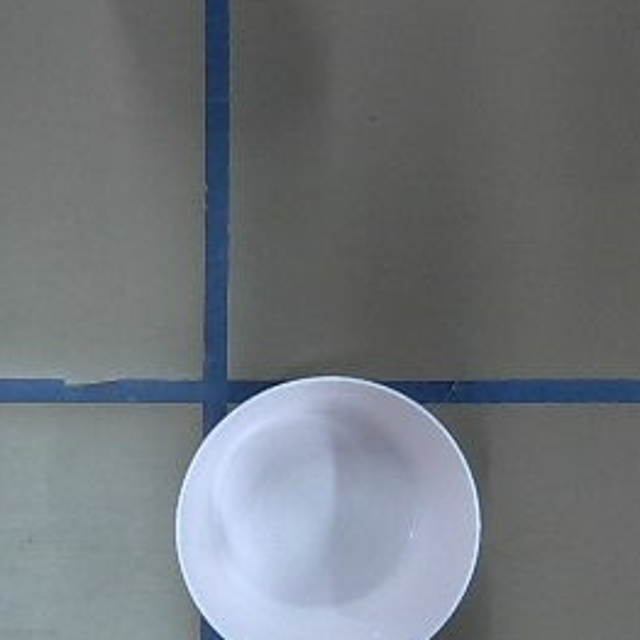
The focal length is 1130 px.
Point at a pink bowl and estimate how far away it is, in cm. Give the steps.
Position in the image: (330, 528)
Edge pixels: (180, 558), (477, 498)
Size in the image = sqrt((477 - 180)**2 + (558 - 498)**2) = 303 px
True size ~ 12.1 cm
Depth = focal length * true size / size in the image = 1130 * 12.1 / 303 = 45.1 cm
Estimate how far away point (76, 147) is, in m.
0.469
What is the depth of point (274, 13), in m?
0.465
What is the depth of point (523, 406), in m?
0.482
